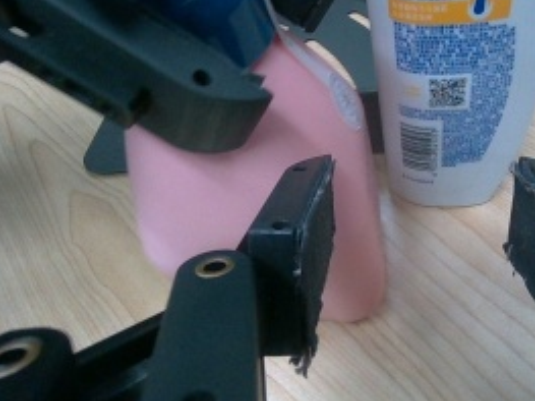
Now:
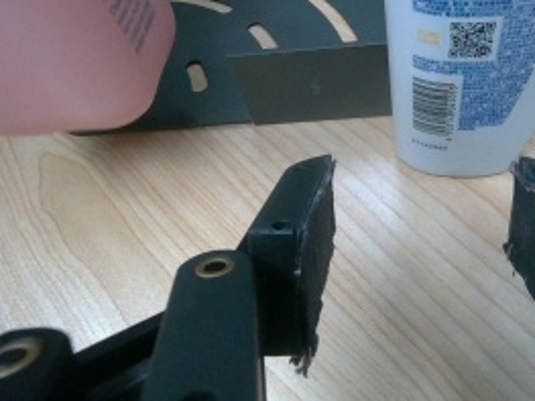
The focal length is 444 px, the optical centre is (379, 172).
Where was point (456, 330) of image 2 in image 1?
[443, 345]
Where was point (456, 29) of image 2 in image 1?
[434, 84]
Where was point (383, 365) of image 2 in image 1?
[378, 377]
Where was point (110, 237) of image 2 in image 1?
[134, 266]
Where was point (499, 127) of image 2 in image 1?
[477, 163]
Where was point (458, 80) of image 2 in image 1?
[439, 125]
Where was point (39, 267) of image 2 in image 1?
[71, 294]
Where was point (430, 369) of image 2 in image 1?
[420, 380]
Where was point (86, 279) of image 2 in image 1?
[113, 305]
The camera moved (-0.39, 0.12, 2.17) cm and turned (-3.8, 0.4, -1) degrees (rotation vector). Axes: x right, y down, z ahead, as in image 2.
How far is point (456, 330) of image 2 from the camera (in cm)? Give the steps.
Same point in image 1: (443, 345)
Lens distortion: small
Without the rotation = (443, 345) rotated by (3.8, -0.4, 1) degrees = (436, 313)
Parallax in x = 436 − 456 = -20 px
Pixels from centre = 436 − 379 = 57 px
Depth = (focal length × move right − pixels from centre × move ahead) ÷ parallax = (444 × (-0.39) − 57 × 2.17) ÷ (-20) = (-173.16 − 123.69) ÷ (-20) = -296.85 ÷ (-20) = 14.8 cm
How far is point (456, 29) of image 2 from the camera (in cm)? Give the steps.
Same point in image 1: (434, 84)
Lens distortion: small
Without the rotation = (434, 84) rotated by (3.8, -0.4, 1) degrees = (433, 54)
Parallax in y = 54 − 29 = 25 px
Pixels from centre = 54 − 172 = -118 px
Depth = (focal length × move down − pixels from centre × move ahead) ÷ parallax = (444 × 0.12 − (-118) × 2.17) ÷ 25 = (53.28 − (-256.06)) ÷ 25 = 309.34 ÷ 25 = 12.4 cm
